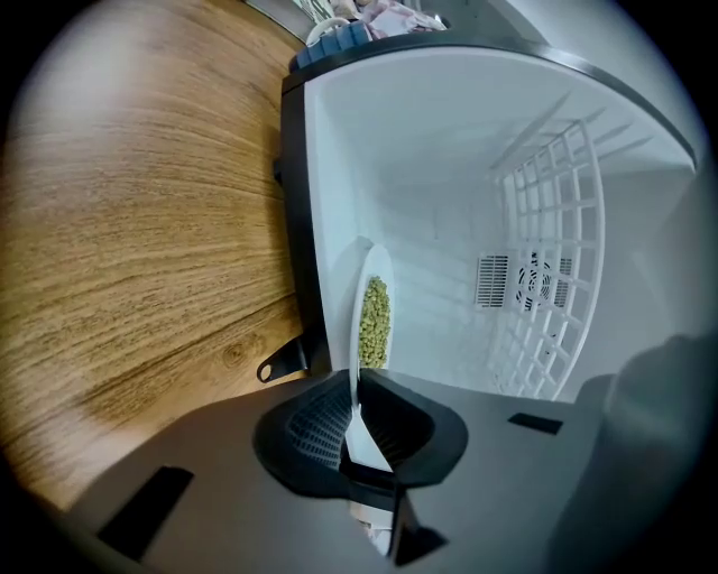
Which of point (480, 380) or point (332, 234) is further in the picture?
point (480, 380)

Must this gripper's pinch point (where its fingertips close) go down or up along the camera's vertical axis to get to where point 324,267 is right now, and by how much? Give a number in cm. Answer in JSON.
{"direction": "up", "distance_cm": 6.5}

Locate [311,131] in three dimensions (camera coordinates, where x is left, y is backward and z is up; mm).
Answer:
(27, -82, 97)

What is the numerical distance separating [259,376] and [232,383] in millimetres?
23

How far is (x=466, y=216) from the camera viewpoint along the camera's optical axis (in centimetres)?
22.7

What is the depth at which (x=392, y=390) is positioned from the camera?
0.08 m

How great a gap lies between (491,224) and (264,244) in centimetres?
30.9

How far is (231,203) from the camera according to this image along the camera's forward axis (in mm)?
89

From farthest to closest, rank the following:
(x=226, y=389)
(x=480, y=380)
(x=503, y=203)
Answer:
1. (x=480, y=380)
2. (x=503, y=203)
3. (x=226, y=389)

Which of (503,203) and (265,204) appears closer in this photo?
(265,204)

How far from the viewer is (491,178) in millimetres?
192

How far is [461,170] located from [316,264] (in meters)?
0.26

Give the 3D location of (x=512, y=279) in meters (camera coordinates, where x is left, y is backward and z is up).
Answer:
(-0.260, -0.220, 0.012)

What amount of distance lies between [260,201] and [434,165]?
0.22 m

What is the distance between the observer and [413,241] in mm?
264

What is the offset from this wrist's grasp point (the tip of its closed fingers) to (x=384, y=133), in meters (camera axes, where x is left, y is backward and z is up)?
(-0.021, -0.017, 0.199)

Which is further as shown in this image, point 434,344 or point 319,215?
point 434,344

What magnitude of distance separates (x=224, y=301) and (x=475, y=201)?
32.8 cm

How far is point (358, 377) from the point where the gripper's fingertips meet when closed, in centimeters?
1.2

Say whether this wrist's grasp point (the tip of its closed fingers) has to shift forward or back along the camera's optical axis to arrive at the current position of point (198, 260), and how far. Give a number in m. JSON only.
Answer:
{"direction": "back", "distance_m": 0.037}

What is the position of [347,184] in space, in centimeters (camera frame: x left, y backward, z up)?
(0.5, -11.9, 7.9)

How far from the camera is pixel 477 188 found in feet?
0.68

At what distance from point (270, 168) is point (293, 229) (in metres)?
0.07

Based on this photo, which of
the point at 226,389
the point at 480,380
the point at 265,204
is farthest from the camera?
the point at 480,380

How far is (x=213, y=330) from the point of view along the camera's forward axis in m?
0.08

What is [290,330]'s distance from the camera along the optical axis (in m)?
0.14

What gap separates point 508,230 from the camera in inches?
8.15
